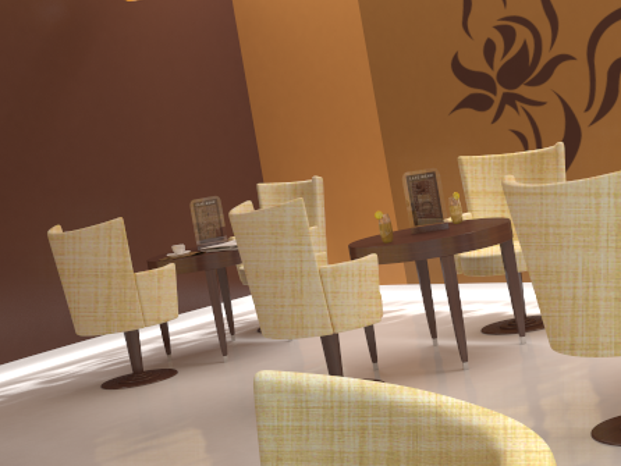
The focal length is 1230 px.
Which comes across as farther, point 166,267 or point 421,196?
point 166,267

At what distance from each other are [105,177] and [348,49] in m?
2.07

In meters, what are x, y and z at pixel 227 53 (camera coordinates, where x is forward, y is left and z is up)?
(10.09, 0.68, 1.48)

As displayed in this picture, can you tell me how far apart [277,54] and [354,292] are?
427 centimetres

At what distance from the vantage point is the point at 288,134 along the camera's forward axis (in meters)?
9.89

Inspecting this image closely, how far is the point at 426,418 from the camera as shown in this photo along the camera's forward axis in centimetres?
134

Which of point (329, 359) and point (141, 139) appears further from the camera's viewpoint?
point (141, 139)

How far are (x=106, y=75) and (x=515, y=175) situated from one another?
345cm

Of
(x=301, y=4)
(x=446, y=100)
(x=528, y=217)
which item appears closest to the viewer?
(x=528, y=217)

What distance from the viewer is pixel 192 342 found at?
876 centimetres

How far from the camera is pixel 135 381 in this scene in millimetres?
7506

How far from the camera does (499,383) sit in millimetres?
5897

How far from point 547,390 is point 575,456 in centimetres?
108

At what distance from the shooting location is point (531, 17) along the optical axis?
780cm

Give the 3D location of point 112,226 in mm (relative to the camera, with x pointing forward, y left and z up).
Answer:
(7161, 1155, 41)

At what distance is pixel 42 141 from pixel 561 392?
4771 millimetres

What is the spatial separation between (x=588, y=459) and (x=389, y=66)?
4846mm

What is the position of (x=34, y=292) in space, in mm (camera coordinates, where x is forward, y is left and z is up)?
(8788, 1971, -425)

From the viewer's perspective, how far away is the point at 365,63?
29.7 feet

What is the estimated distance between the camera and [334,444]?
57.5 inches

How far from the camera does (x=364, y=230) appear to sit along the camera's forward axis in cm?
941

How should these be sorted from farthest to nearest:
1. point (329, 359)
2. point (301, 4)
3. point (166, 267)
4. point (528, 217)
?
point (301, 4)
point (166, 267)
point (329, 359)
point (528, 217)
